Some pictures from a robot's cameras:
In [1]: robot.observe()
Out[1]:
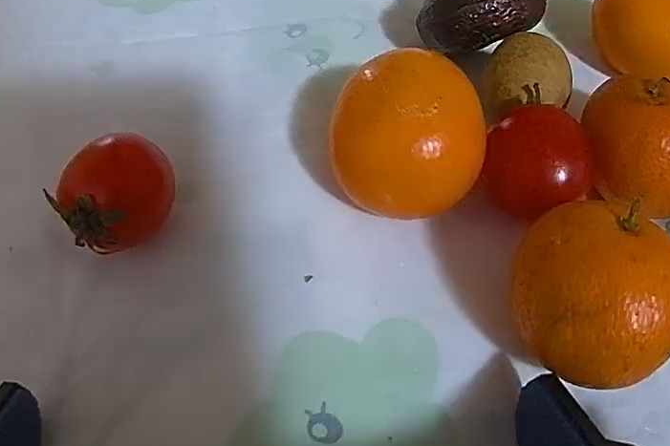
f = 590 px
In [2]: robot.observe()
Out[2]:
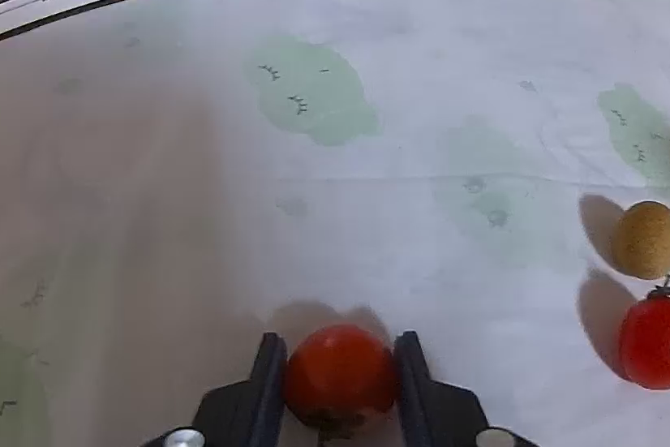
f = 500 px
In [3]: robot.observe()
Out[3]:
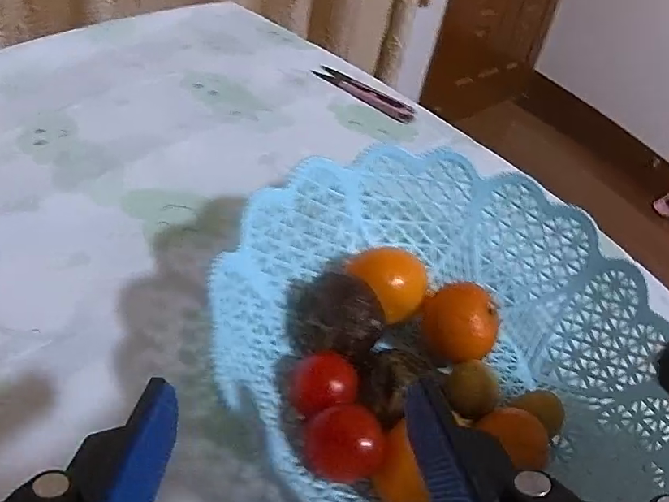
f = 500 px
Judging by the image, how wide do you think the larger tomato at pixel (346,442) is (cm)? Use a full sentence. To grasp the larger tomato at pixel (346,442), the gripper must open about 2.8 cm.
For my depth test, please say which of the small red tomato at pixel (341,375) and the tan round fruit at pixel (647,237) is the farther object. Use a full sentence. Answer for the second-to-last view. From the camera's viewpoint, the farther of the small red tomato at pixel (341,375) and the tan round fruit at pixel (647,237) is the tan round fruit.
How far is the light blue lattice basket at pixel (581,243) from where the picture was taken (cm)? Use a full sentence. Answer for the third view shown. Along the camera's viewing axis, the light blue lattice basket at pixel (581,243) is 23.7 cm out.
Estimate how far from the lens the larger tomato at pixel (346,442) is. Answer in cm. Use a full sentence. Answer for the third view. The larger tomato at pixel (346,442) is at a depth of 15.8 cm.
